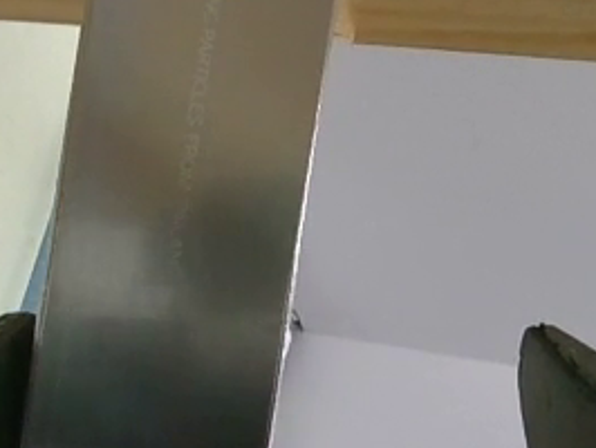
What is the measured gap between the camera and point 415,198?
804 millimetres

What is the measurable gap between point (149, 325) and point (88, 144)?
0.029 metres

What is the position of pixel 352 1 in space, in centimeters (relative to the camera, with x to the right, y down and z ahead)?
(2.0, -8.1, 32.1)

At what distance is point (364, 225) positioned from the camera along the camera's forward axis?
2.820 ft

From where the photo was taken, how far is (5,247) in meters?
0.493

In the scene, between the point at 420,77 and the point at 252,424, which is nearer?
the point at 252,424

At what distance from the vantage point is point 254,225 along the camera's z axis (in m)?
0.135

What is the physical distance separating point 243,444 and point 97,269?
34 millimetres

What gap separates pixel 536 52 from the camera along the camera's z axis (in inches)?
12.16

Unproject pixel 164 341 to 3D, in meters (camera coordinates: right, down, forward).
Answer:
(-0.020, 0.018, 0.132)

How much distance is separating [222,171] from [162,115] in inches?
0.50

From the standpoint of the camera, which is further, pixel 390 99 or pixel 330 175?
pixel 330 175

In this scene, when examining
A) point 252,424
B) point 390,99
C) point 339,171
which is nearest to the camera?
point 252,424

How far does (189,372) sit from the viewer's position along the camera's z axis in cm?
13.2

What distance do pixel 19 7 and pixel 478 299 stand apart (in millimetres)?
636

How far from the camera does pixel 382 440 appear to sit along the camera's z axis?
0.976m

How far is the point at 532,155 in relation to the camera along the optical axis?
71.2 cm

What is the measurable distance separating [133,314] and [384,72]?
577mm

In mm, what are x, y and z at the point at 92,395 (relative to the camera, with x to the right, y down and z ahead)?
(-31, 26, 131)

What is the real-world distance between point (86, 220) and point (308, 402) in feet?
2.988

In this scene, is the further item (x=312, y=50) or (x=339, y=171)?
(x=339, y=171)

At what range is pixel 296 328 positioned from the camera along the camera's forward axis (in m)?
1.082

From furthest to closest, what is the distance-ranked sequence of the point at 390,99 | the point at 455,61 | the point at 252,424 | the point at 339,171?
the point at 339,171 > the point at 390,99 > the point at 455,61 > the point at 252,424
